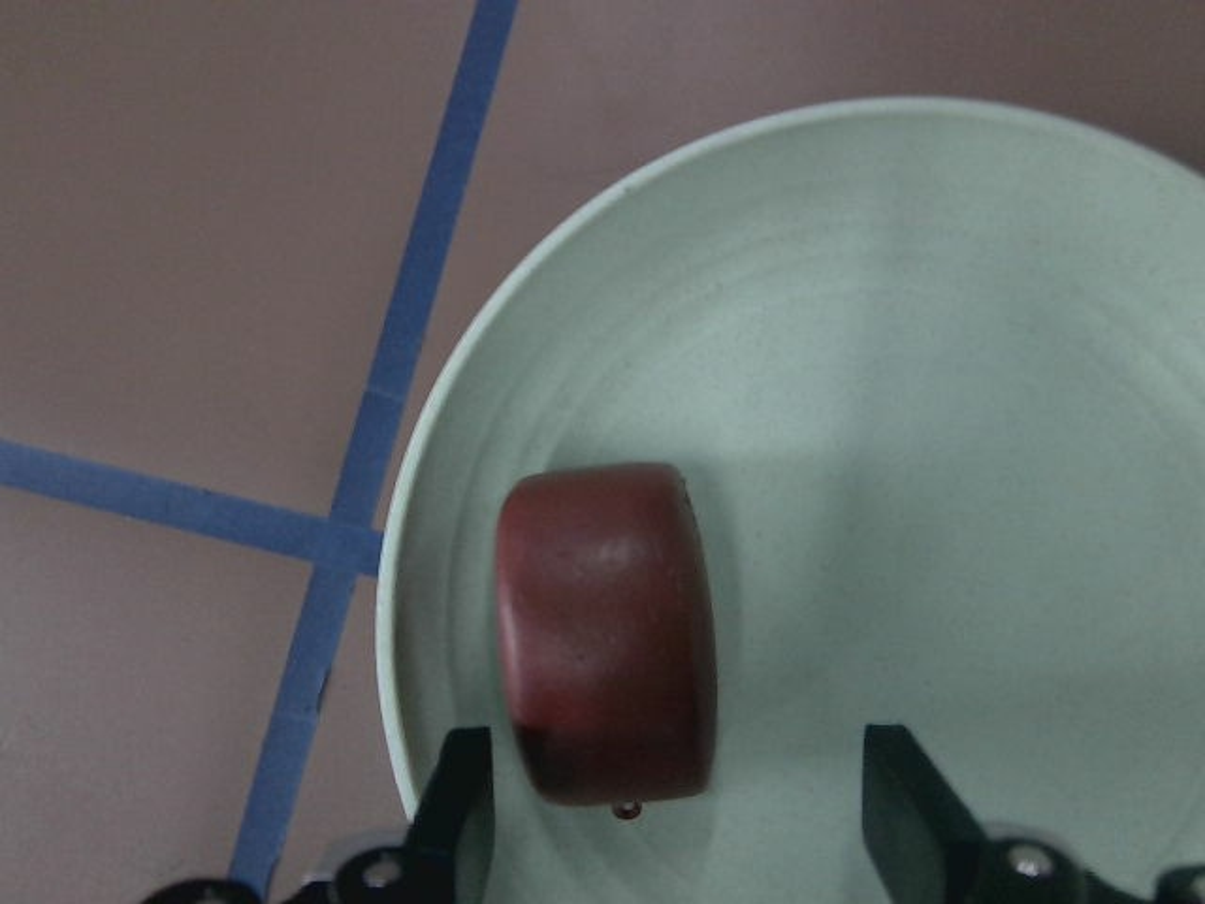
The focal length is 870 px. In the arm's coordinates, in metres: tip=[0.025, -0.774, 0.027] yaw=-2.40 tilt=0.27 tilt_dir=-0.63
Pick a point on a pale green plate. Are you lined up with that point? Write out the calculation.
Pale green plate: pixel (900, 324)
Spot straight below the gripper: (675, 767)
Offset right in the picture ≈ 0.050 m
Offset up in the picture ≈ 0.089 m
Picture right, in the arm's axes = (cos(yaw), sin(yaw)) = (cos(-2.40), sin(-2.40)) = (-0.737, -0.675)
Picture up, in the arm's axes = (-sin(yaw), cos(yaw)) = (0.675, -0.737)
Move = offset right × picture right + offset up × picture up = 0.050 × (-0.737, -0.675) + 0.089 × (0.675, -0.737) = (0.023, -0.099) m
Goal = tip + move = (0.025, -0.774) + (0.023, -0.099) = (0.048, -0.873) m
Distance to move = √(0.023² + (-0.099)²) = 0.102 m
Lined up (within 0.02 m)? 0.102 ≥ 0.02, so no
